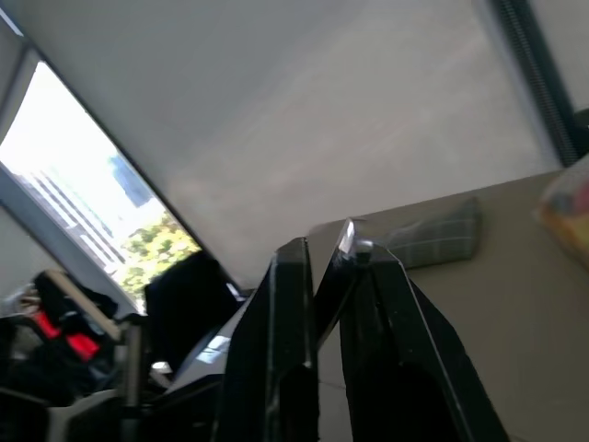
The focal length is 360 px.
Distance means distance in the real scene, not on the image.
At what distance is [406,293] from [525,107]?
0.770m

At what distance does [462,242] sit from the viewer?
1.533ft

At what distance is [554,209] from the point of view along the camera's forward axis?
1.300 feet

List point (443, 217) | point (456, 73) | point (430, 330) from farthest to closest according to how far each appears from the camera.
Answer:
point (456, 73) > point (443, 217) > point (430, 330)

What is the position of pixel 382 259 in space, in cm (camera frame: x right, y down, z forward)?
(2.0, 0.9, 7.9)

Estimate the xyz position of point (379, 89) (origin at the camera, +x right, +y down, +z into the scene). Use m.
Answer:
(0.200, -0.293, 0.810)

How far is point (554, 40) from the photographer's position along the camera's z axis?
57.2 cm

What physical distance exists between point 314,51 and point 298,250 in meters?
0.851

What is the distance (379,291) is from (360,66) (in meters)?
0.822

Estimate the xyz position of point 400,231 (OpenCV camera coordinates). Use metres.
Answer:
(0.174, 0.018, 0.570)

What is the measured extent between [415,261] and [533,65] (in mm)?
417

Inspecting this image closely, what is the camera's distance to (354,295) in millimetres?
76

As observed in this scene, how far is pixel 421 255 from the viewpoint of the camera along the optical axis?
50.3cm

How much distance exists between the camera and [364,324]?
0.069m

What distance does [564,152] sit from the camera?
2.142 feet

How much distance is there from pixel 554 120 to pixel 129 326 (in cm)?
75.8

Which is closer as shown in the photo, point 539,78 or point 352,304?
point 352,304

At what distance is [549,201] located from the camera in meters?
0.404

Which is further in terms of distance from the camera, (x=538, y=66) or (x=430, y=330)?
(x=538, y=66)

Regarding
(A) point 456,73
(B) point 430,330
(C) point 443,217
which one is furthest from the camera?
(A) point 456,73

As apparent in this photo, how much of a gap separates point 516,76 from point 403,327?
0.765 m

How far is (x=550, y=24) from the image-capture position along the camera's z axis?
0.563 m

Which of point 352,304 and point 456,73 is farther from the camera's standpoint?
point 456,73
